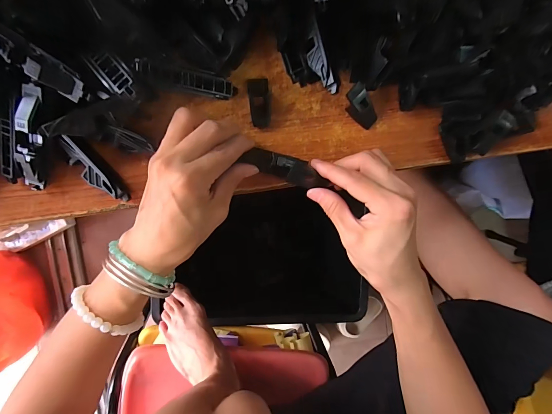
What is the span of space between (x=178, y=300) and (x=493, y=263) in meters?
0.456

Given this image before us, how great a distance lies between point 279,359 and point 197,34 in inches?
18.29

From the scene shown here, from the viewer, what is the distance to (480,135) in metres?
0.286

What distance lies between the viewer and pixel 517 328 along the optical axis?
0.361 m

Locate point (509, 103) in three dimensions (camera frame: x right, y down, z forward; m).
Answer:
(0.212, -0.093, 0.288)

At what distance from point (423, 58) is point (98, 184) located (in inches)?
11.40

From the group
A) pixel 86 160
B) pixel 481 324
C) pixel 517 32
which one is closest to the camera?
pixel 86 160

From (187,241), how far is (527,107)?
33.1 cm

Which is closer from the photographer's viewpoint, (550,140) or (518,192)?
(550,140)

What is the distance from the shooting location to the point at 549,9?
0.268 m

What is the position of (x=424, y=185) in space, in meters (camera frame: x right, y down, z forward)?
(0.219, -0.032, 0.459)

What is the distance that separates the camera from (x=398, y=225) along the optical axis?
223 millimetres

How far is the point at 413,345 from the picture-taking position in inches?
10.48

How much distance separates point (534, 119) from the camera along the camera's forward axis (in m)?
0.307

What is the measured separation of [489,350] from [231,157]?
389mm

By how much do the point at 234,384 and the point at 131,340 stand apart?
0.242m

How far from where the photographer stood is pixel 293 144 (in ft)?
0.907

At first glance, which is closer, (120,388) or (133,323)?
(133,323)

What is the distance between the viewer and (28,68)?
194 mm

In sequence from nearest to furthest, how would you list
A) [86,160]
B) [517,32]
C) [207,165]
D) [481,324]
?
[207,165]
[86,160]
[517,32]
[481,324]

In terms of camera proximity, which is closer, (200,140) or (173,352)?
(200,140)

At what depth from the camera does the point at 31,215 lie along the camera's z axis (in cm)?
24.1

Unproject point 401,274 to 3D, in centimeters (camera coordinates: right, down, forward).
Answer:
(9.7, 5.3, 23.8)
